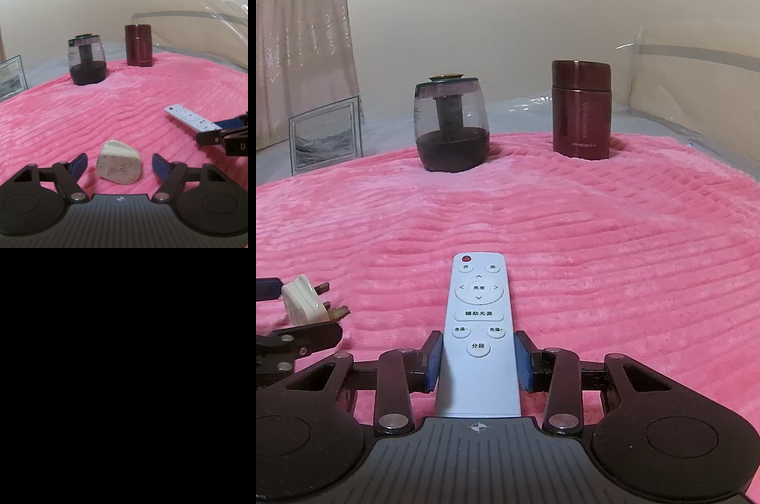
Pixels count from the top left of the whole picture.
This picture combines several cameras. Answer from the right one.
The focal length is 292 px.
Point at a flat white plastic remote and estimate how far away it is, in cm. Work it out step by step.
Pixel: (479, 329)
Opposite edges: (443, 335), (514, 335)
Span in the image = 514 − 443 = 71 px
True span ≈ 3.4 cm
Depth = focal length × true span ÷ span in the image = 292 × 3.4 ÷ 71 = 14.0 cm
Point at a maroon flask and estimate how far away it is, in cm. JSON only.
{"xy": [582, 110], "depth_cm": 42.0}
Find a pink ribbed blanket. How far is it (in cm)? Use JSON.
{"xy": [614, 253], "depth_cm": 24.3}
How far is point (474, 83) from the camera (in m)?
0.390
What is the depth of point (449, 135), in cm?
42.2
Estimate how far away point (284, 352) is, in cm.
12.4
